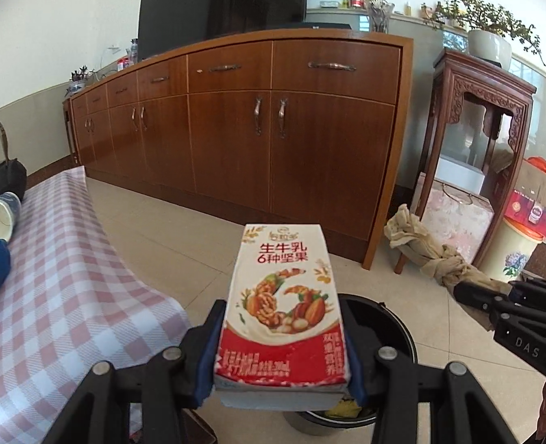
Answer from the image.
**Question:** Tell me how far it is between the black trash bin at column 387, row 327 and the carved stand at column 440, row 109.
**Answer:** That's roughly 23.1 inches.

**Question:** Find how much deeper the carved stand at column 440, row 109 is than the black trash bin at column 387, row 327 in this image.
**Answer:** About 5.8 inches.

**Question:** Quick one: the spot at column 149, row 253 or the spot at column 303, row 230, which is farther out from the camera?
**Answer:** The spot at column 149, row 253 is the farther one.

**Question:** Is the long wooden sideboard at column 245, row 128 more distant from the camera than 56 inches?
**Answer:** no

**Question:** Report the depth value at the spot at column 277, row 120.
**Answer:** It's 29.6 inches away.

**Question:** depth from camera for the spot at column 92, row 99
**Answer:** 47.5 inches from the camera.

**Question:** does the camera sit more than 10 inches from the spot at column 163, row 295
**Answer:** no

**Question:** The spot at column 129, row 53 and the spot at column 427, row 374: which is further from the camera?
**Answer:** It's the spot at column 129, row 53.

